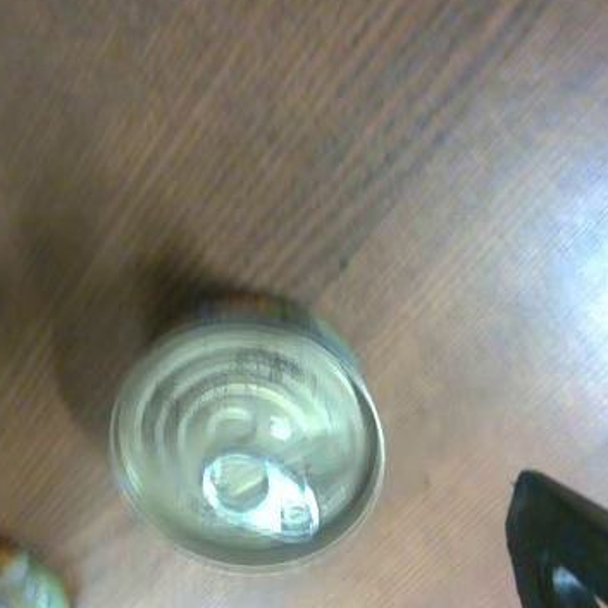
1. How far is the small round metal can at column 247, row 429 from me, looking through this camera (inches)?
Its depth is about 6.0 inches.
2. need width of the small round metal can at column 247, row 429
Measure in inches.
Roughly 3.0 inches.
